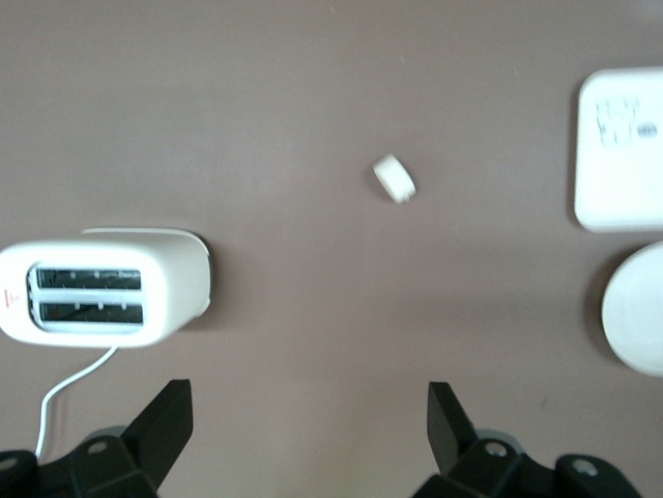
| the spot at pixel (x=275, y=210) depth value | 24 inches. |
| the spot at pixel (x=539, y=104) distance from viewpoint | 23 inches. |
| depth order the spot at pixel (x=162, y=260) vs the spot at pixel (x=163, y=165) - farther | The spot at pixel (x=163, y=165). |
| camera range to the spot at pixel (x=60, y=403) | 26 inches. |
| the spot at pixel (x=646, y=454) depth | 25 inches. |
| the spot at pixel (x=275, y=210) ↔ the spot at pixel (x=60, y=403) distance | 19 inches. |
